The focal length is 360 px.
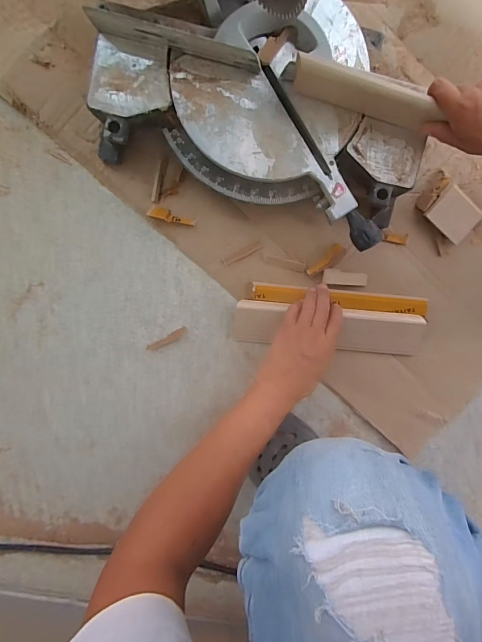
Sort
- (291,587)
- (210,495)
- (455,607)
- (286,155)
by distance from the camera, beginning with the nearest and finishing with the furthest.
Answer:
(455,607), (291,587), (210,495), (286,155)

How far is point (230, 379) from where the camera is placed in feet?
2.031

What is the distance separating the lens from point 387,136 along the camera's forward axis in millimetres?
447

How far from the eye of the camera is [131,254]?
57.6 centimetres

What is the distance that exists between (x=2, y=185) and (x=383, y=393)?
2.238ft

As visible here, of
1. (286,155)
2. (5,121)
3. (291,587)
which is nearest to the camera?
(291,587)

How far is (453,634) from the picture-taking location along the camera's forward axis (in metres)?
0.184

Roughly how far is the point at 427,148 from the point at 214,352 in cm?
47.2

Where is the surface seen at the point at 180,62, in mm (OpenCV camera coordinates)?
(-77, -330, 433)

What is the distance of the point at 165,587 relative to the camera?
14.41 inches

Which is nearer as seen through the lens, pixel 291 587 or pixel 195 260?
pixel 291 587

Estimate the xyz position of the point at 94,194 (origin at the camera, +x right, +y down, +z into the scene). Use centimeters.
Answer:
(-22.3, -19.8, 55.6)

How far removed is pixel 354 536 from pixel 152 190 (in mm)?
504

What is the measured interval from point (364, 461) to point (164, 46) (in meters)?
0.503

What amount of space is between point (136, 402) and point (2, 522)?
310 millimetres

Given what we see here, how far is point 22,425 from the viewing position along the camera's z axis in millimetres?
648

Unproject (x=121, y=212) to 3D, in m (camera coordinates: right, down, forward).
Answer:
(-0.183, -0.173, 0.564)

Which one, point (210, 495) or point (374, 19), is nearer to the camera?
point (210, 495)

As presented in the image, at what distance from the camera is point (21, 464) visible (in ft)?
2.176

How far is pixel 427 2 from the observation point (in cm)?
45.6

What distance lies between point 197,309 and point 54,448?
334 millimetres

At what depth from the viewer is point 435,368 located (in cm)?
58.0
